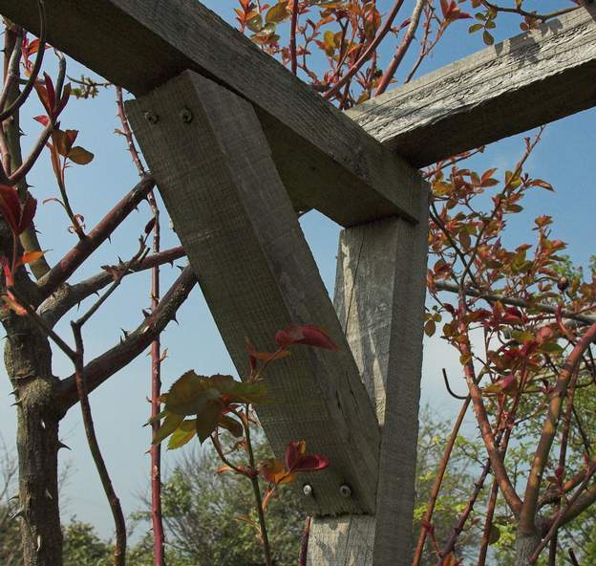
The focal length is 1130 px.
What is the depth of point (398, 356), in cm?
153.5
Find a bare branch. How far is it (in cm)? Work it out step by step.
Pixel: (131, 341)
Endpoints: (62, 404), (196, 280)
Apparent span = √((196 − 62)² + (404 − 280)²) = 183 px
Real span ≈ 26.7 cm
Distance from the camera = focal length × real span ÷ apparent span = 1130 × 26.7 ÷ 183 = 164.9 cm
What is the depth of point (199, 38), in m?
1.334
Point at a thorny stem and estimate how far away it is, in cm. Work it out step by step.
Pixel: (157, 403)
Endpoints: (139, 171), (157, 564)
Apparent span = √((157 − 139)² + (564 − 171)²) = 393 px
Real span ≈ 62.5 cm
Distance from the camera = focal length × real span ÷ apparent span = 1130 × 62.5 ÷ 393 = 179.7 cm
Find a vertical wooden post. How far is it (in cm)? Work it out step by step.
Pixel: (386, 380)
Endpoints: (372, 563), (420, 185)
Apparent span = √((420 − 372)² + (563 − 185)²) = 381 px
Real span ≈ 51.9 cm
Distance from the camera = focal length × real span ÷ apparent span = 1130 × 51.9 ÷ 381 = 153.9 cm
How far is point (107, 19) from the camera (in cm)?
125.1
